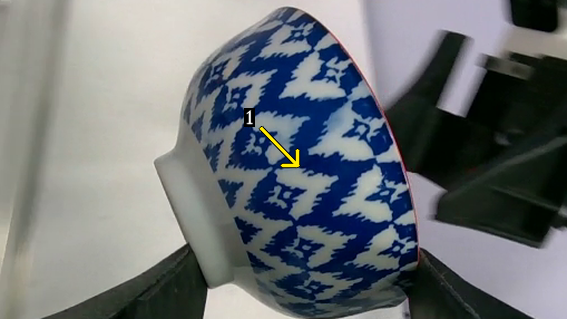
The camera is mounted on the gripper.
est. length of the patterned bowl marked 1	0.09 metres
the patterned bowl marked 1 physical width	0.07 metres
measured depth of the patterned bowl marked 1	0.11 metres
